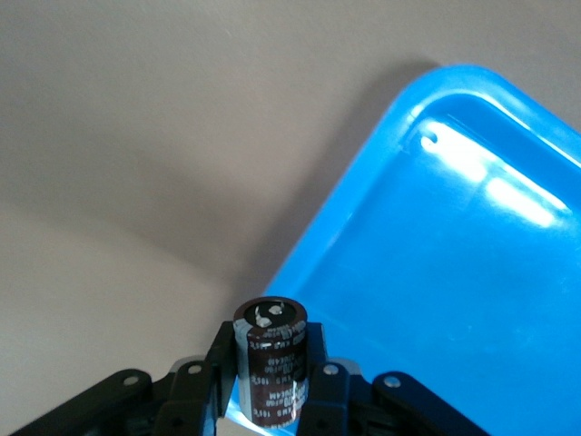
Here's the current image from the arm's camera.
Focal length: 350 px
Estimate the real-world distance between the tray near (472,163) and the spot at (304,176).
Answer: The distance separating the tray near (472,163) and the spot at (304,176) is roughly 9.7 centimeters.
Distance from the spot at (191,15) to the spot at (302,418)?
Answer: distance from the spot at (302,418) to the spot at (191,15) is roughly 19.5 centimeters
Please tell me the depth of the tray near (472,163) as seen from the camera.
Answer: The distance between the camera and the tray near (472,163) comes out to 20.2 centimeters.
What distance is the spot at (135,173) from the camera at?
Answer: The distance between the camera and the spot at (135,173) comes out to 21.6 centimeters.
Give me the range from the camera to the spot at (52,221).
Answer: The camera is separated from the spot at (52,221) by 22.8 centimeters.
is the spot at (191,15) further away than 30 centimeters from cam
Answer: No.
Camera distance of the spot at (304,176)?
Answer: The camera is separated from the spot at (304,176) by 21.3 centimeters.
